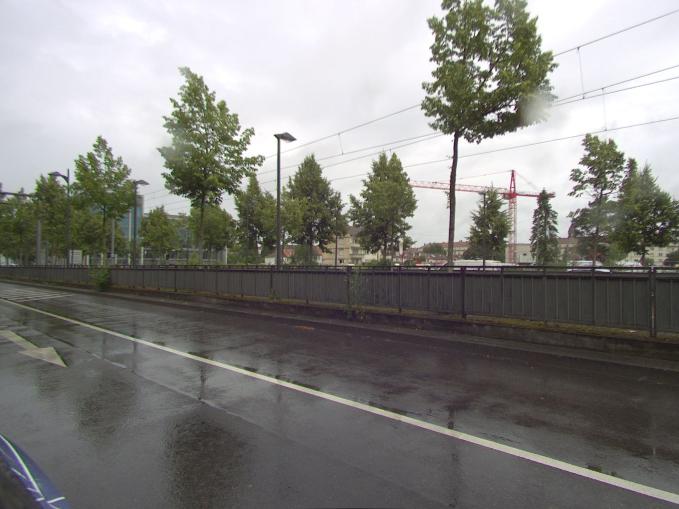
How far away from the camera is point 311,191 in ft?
147

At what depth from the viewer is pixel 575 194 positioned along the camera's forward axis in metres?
17.2

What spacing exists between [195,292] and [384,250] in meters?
26.0

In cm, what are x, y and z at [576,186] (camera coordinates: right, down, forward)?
(995, -278, 1735)

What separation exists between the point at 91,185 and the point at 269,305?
1499cm

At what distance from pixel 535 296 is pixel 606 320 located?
1.02m

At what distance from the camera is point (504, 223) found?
100 feet

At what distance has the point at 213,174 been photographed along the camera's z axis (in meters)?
14.0

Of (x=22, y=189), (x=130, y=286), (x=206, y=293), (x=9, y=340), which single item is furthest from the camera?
(x=22, y=189)

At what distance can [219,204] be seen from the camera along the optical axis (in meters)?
15.1

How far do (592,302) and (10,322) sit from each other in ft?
41.9

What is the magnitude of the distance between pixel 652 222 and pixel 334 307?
2416 cm

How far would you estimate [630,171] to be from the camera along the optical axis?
15.7m

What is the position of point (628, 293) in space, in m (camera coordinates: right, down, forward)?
(4.05, 0.54, 5.77)

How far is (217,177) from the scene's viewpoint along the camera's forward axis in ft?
45.9

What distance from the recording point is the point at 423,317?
7.97m

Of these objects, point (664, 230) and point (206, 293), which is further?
point (664, 230)

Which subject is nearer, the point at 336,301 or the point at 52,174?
the point at 336,301

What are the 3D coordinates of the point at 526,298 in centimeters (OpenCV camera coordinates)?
(304, 70, 675)

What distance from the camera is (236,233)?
5053 centimetres

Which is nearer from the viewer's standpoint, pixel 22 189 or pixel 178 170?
pixel 178 170

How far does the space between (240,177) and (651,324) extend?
1309 centimetres

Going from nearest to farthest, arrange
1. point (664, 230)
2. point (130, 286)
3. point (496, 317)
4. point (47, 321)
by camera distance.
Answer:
point (496, 317)
point (47, 321)
point (130, 286)
point (664, 230)
